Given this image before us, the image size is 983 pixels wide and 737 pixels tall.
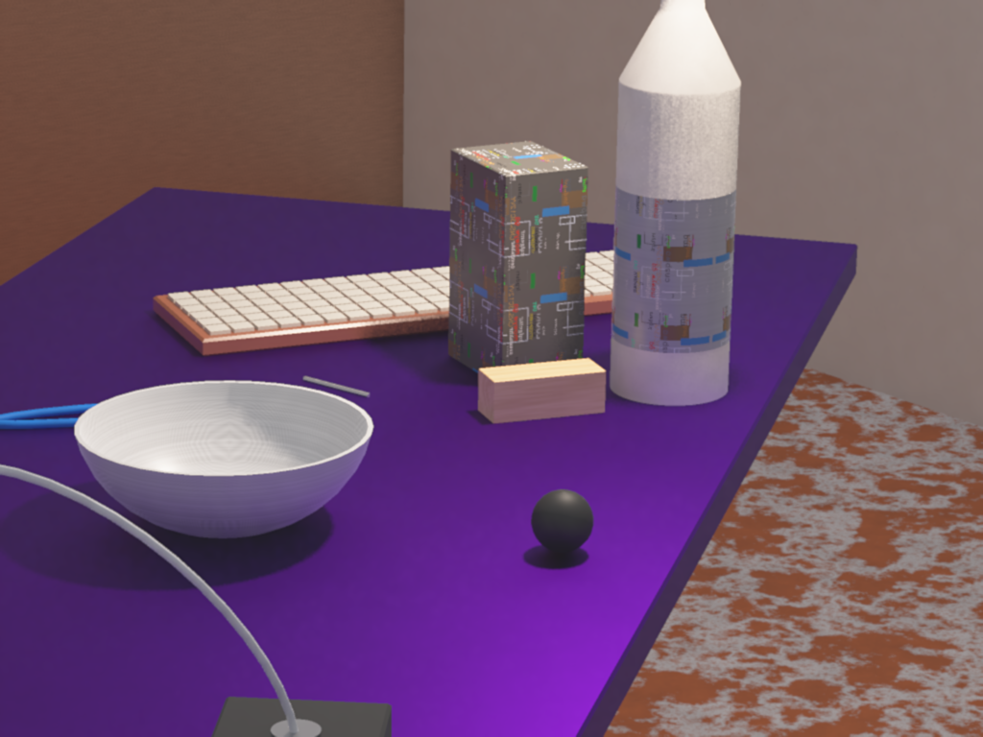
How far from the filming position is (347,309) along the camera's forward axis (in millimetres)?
2352

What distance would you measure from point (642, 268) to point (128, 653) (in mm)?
589

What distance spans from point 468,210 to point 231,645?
1.902 feet

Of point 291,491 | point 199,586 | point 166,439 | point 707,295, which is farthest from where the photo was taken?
point 707,295

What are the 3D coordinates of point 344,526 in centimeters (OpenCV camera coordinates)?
(-9.5, 10.2, 193.6)

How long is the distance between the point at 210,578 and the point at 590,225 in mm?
913

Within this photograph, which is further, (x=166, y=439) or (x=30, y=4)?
(x=30, y=4)

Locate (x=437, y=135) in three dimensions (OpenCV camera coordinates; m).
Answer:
(-0.108, -0.462, 5.931)

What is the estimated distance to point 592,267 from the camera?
2484 millimetres

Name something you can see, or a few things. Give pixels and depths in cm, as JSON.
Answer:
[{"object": "bowl", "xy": [224, 445], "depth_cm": 201.4}, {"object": "block", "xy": [541, 391], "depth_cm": 214.6}]

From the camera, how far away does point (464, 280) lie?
7.399ft

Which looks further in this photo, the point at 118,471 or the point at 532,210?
the point at 532,210

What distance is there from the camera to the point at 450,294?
228.0 cm

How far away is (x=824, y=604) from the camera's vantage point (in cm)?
416.1

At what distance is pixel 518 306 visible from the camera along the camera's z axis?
2.206 m

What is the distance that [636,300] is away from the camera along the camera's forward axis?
2174 millimetres

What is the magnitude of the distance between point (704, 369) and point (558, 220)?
0.154 metres

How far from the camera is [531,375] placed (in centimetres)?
214.6
